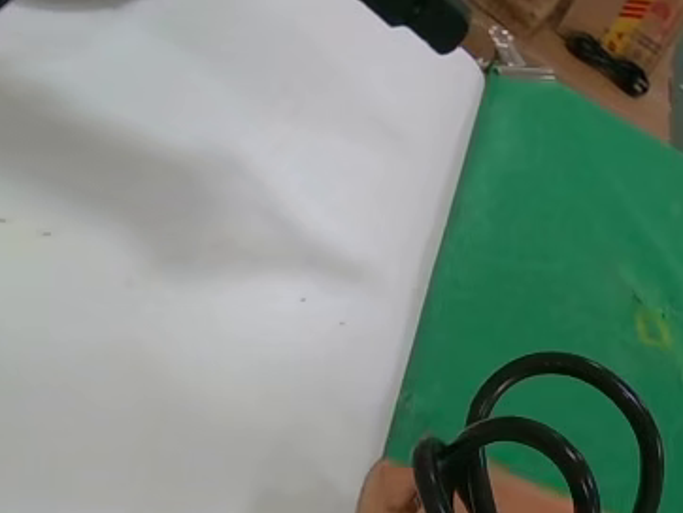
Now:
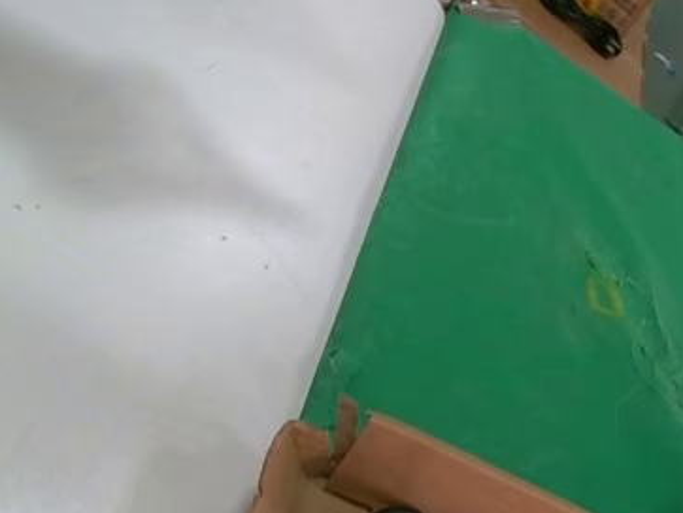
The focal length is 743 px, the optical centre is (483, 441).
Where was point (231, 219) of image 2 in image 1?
[308, 282]
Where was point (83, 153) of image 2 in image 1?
[179, 232]
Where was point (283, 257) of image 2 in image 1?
[356, 312]
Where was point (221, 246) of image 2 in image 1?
[301, 306]
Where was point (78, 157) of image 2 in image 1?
[174, 236]
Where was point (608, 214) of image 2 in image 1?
[650, 250]
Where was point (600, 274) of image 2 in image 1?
[647, 308]
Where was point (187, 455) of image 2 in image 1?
[285, 497]
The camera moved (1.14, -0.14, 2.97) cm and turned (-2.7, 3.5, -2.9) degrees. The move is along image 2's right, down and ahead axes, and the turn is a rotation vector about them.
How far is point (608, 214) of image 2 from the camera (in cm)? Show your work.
Same point in image 1: (650, 250)
Lens distortion: small
With the camera's turn undone = (650, 250) rotated by (2.7, -3.5, 2.9) degrees = (615, 222)
Disparity in y = 222 − 214 = 8 px, too small to triangulate
Depth ≈ 58.7 cm
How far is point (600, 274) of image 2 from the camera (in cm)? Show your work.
Same point in image 1: (647, 308)
Lens distortion: small
With the camera's turn undone = (647, 308) rotated by (2.7, -3.5, 2.9) degrees = (609, 281)
Disparity in x = 609 − 600 = 9 px, too small to triangulate
Depth ≈ 54.2 cm
